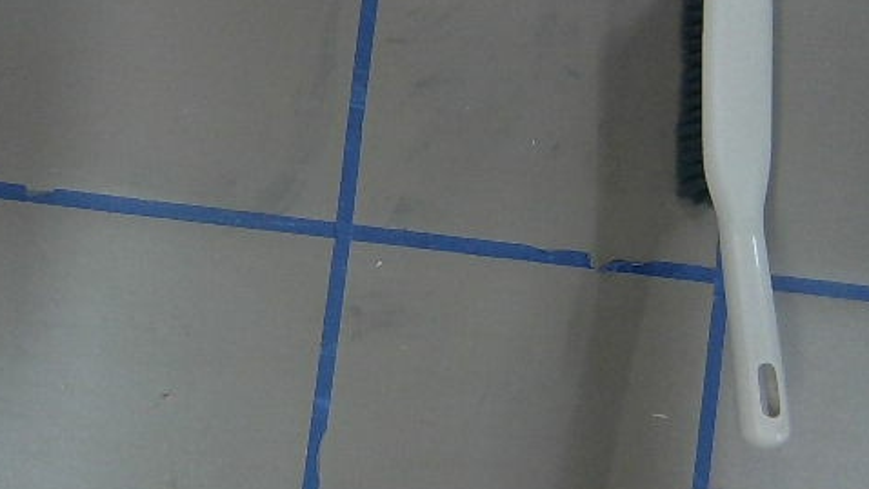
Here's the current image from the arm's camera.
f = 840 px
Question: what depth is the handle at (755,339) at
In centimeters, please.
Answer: 45.6 centimeters

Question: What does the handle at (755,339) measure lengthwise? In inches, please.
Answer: 4.8 inches

